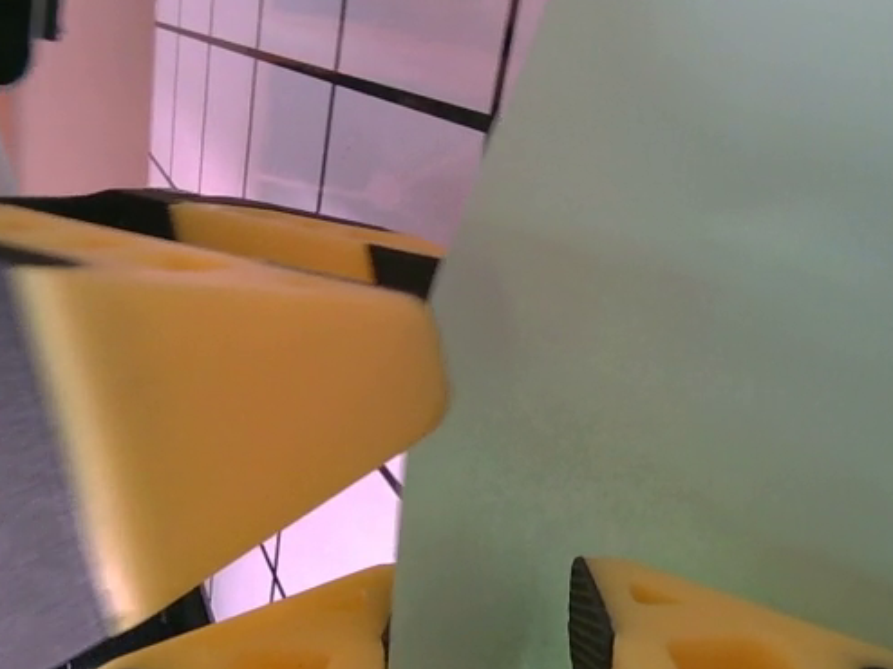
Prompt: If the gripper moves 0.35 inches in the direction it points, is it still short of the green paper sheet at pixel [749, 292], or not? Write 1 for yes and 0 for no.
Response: 1

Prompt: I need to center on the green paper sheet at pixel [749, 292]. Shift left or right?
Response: Right.

